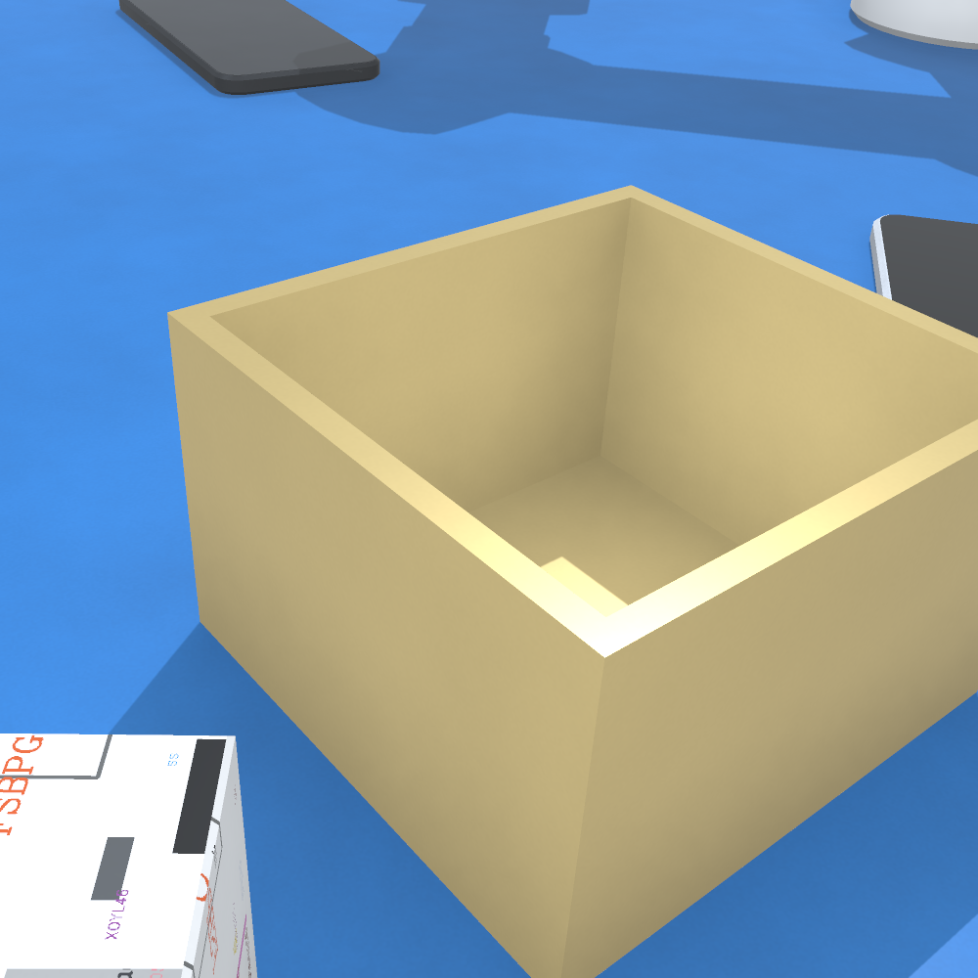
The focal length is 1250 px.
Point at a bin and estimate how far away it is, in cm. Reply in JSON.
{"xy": [620, 478], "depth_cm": 29.6}
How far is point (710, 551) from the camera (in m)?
0.274
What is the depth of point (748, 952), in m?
0.193
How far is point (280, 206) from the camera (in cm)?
43.1
